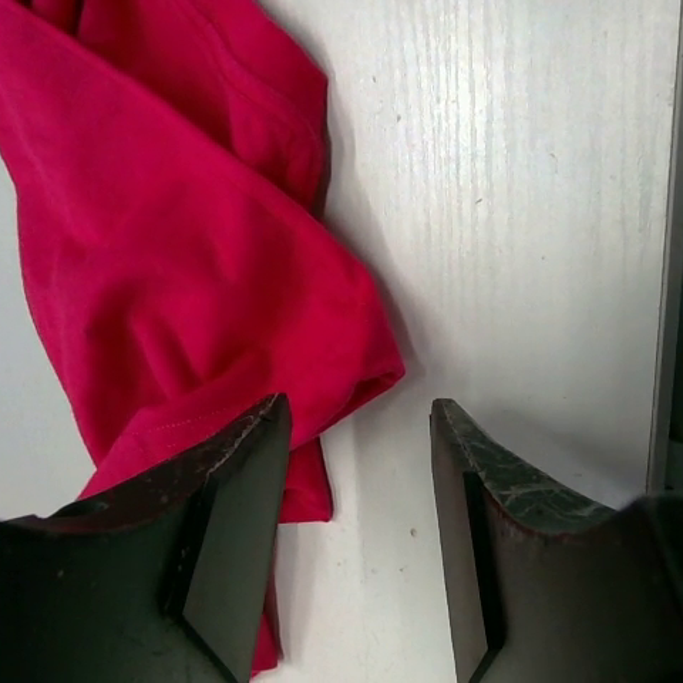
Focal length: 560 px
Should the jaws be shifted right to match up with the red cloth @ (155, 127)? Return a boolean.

false

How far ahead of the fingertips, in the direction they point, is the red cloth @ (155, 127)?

approximately 0.088 metres

